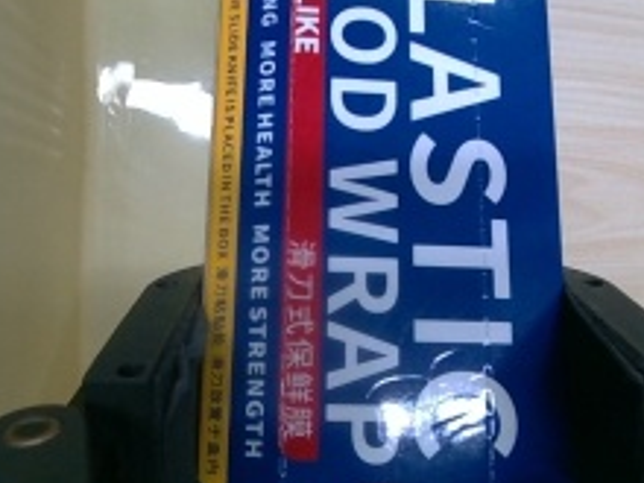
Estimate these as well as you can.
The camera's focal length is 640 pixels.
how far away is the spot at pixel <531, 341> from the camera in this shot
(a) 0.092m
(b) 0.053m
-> (a)
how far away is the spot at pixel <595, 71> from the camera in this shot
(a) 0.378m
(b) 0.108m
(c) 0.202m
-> (a)
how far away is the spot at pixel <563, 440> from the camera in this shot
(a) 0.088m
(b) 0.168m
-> (a)
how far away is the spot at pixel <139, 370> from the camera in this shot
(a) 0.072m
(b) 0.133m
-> (a)
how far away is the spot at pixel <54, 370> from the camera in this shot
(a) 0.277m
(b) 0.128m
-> (a)
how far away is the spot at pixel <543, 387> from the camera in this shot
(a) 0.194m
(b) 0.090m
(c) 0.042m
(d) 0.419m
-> (b)
